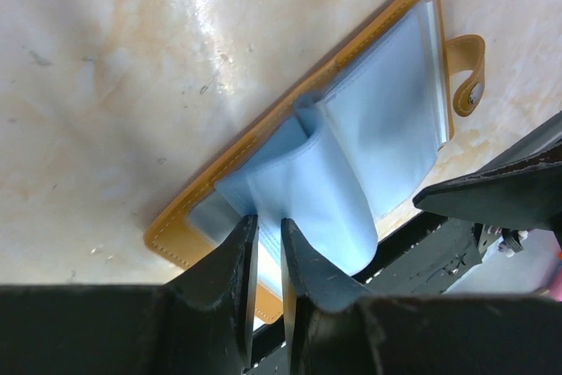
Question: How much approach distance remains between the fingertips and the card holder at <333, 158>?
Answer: 2.0 cm

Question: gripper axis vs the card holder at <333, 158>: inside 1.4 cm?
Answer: no

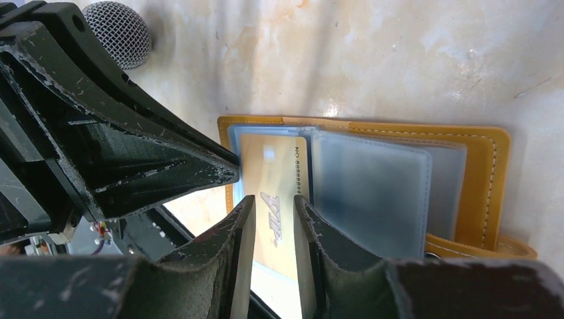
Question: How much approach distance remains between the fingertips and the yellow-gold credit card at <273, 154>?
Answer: 2.8 cm

